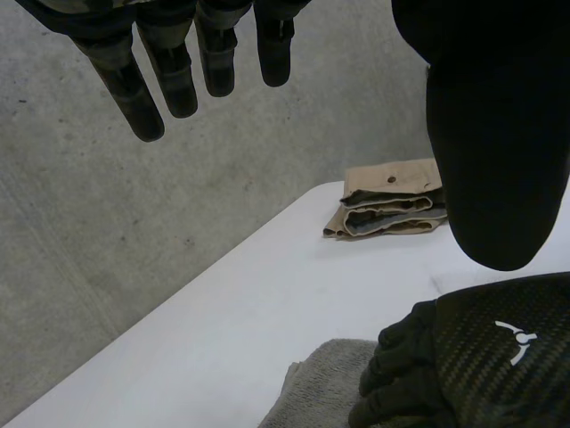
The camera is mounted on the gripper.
* **nearer to lens (the point at [221, 251] / the towel @ [321, 387]):** The towel @ [321, 387].
* **the point at [435, 248] camera distance:** 495 mm.
* **the point at [296, 35] vs the point at [41, 371] farther:** The point at [296, 35].
* **the point at [113, 369] depth:** 543 mm.
* **distance camera to the point at [369, 269]:** 509 mm.
